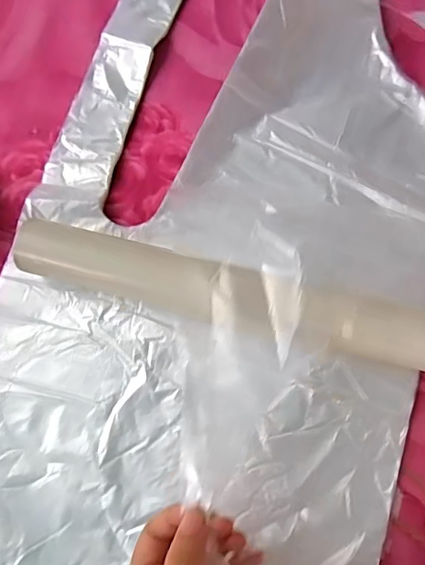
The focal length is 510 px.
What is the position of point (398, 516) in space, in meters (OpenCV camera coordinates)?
(0.123, 0.155, 0.313)

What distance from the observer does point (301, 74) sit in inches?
15.92

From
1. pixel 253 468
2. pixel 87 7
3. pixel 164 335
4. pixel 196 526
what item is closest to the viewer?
pixel 196 526

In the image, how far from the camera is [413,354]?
0.31m

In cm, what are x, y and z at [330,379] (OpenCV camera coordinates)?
(8.4, 6.9, 34.3)

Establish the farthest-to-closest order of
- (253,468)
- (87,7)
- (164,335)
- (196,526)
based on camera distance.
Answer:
1. (87,7)
2. (164,335)
3. (253,468)
4. (196,526)

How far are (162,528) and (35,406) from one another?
13.6 centimetres

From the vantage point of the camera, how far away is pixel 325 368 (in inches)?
13.61

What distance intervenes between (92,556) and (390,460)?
0.20 m

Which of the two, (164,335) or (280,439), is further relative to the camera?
(164,335)

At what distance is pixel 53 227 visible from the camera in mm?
379

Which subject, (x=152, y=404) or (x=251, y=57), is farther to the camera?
(x=251, y=57)

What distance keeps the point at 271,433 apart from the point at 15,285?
0.709 ft

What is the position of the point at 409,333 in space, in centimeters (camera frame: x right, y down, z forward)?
(12.7, 3.4, 31.1)

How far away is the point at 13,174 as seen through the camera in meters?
0.43

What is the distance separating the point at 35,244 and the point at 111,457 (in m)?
0.16

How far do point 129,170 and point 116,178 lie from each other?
1.2 centimetres

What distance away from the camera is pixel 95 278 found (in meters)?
0.37

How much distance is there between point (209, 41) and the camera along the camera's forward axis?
43.8 centimetres

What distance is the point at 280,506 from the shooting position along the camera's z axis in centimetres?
32.5

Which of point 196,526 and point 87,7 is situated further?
point 87,7

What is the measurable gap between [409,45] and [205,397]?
0.32 metres

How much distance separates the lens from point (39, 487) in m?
0.35
